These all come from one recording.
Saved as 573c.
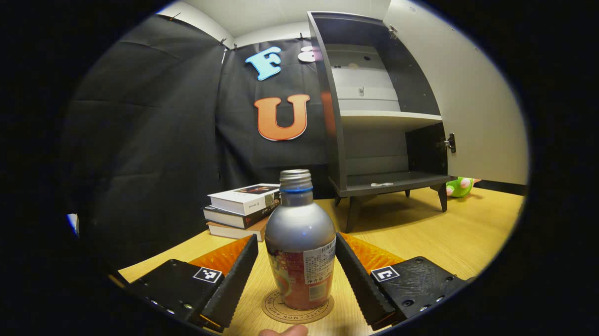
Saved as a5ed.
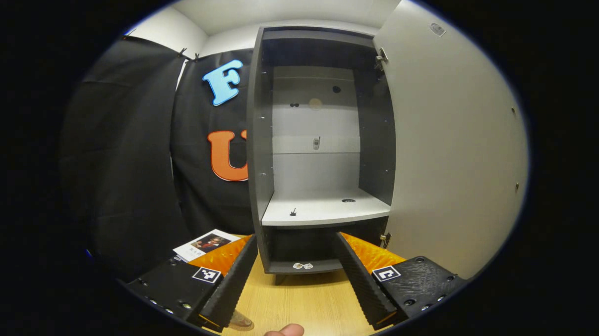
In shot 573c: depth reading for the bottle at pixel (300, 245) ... 103 mm
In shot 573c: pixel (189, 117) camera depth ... 642 mm
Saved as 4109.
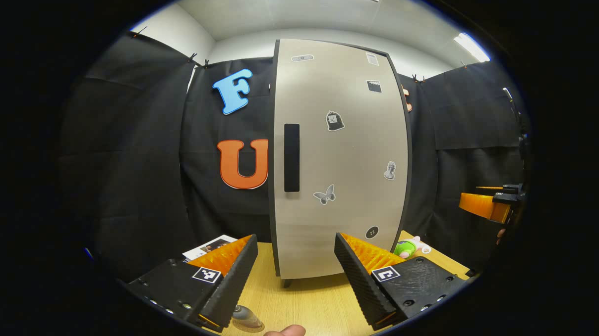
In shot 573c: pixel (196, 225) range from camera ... 634 mm
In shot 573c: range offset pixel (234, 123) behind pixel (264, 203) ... 408 mm
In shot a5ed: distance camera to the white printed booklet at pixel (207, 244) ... 479 mm
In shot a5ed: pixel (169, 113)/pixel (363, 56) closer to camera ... Pixel (363, 56)
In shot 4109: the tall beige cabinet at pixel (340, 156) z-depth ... 351 mm
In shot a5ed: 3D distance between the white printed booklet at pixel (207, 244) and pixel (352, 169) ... 678 mm
